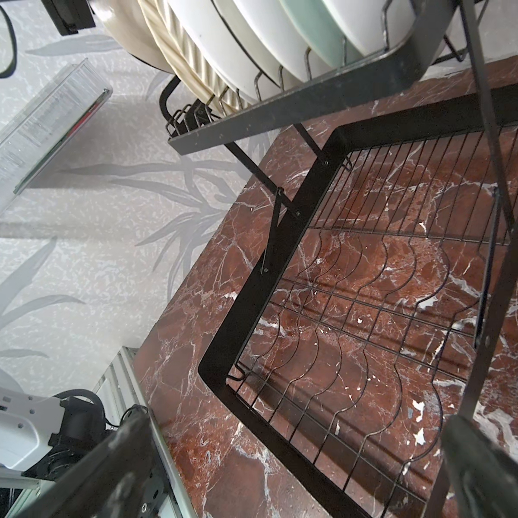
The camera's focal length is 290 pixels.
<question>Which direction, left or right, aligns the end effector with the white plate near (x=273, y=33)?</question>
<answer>left</answer>
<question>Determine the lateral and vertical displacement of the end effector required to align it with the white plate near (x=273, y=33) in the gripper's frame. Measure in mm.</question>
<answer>11 mm left, 117 mm up</answer>
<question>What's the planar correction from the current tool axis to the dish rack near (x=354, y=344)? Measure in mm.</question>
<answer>69 mm right, 148 mm down</answer>
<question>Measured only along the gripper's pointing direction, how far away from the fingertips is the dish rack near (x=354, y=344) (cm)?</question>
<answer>20 cm</answer>
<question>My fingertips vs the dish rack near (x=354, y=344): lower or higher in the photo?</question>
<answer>lower</answer>
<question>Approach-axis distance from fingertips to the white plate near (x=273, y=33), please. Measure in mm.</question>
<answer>110 mm</answer>
